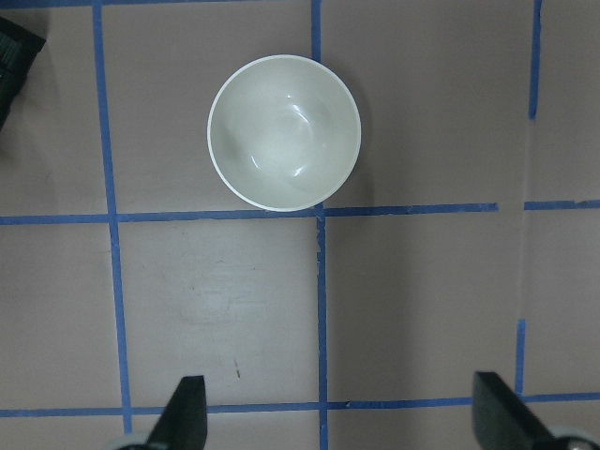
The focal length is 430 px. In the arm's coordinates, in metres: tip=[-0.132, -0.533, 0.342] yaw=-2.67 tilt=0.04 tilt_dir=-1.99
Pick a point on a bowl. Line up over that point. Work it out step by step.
Bowl: at (284, 130)
Going straight down, the gripper lands at: (305, 250)
Gap right in the image ≈ -0.021 m
Gap up in the image ≈ 0.137 m
Image right, in the arm's axes = (cos(yaw), sin(yaw)) = (cos(-2.67), sin(-2.67)) = (-0.891, -0.454)
Image up, in the arm's axes = (-sin(yaw), cos(yaw)) = (0.454, -0.891)
Move = gap right · image right + gap up · image up = -0.021 · (-0.891, -0.454) + 0.137 · (0.454, -0.891) = (0.081, -0.113) m
Target = tip + move = (-0.132, -0.533) + (0.081, -0.113) = (-0.051, -0.646) m
Distance to move = √(0.081² + (-0.113)²) = 0.139 m
Lined up already (within 0.02 m)? 0.139 ≥ 0.02, so no
